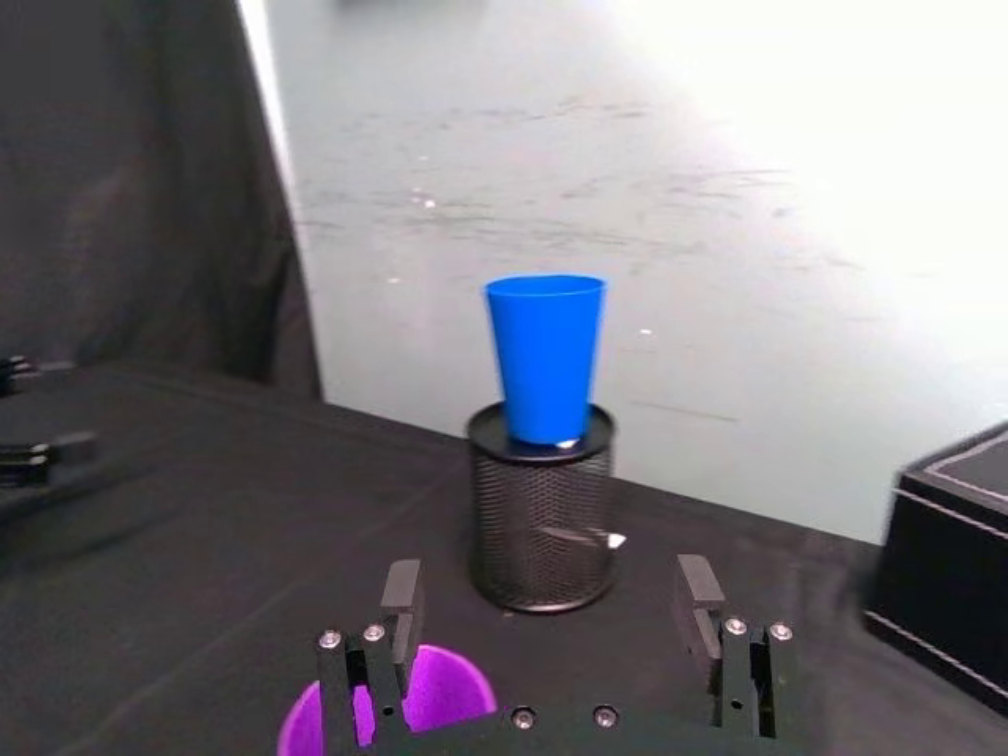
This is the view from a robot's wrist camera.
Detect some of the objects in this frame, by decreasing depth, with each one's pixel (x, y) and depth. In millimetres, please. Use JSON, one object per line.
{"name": "black mesh pen holder", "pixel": [544, 514], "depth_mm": 325}
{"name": "blue plastic cup", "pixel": [545, 328], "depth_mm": 303}
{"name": "black box", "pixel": [937, 594], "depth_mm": 288}
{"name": "purple cup", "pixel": [444, 687], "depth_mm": 213}

